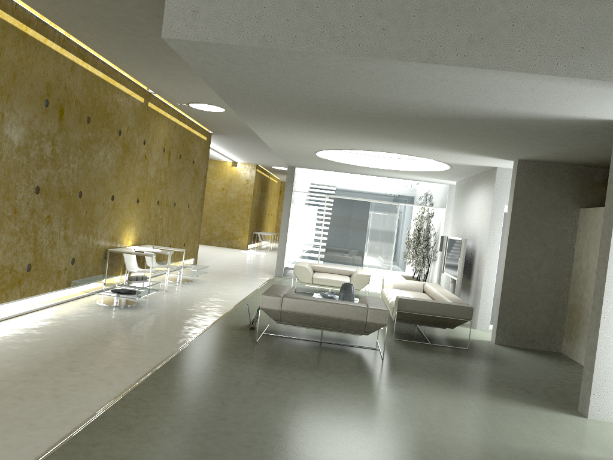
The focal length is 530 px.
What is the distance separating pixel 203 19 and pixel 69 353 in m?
3.19

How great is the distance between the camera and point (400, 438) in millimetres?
3827

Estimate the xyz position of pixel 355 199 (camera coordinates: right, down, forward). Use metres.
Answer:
(1.19, -0.74, 12.78)

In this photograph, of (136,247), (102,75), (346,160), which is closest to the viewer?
(102,75)

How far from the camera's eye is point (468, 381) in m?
5.57

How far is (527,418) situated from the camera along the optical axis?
15.1 ft

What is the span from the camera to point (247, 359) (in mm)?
5412

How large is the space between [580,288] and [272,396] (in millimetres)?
5035

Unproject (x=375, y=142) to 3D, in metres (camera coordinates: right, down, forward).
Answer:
(1.00, -1.26, 7.66)

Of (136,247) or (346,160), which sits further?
(346,160)

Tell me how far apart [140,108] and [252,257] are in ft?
30.5

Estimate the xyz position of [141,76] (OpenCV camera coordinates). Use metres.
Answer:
(-2.46, -2.29, 7.90)

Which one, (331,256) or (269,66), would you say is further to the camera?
(331,256)

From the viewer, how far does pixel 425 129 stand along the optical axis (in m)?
6.27

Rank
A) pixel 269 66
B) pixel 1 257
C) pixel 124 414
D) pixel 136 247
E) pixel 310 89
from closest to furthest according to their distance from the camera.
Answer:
pixel 124 414 → pixel 269 66 → pixel 310 89 → pixel 1 257 → pixel 136 247

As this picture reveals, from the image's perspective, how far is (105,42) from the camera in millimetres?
6351

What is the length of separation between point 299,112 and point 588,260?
4.40 m

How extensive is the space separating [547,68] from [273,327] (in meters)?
4.65

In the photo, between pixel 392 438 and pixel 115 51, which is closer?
pixel 392 438

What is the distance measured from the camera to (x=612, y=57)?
12.2 feet

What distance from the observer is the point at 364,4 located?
3.83 meters

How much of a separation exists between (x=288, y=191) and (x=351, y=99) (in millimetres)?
7829

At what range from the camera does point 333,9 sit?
12.6 feet
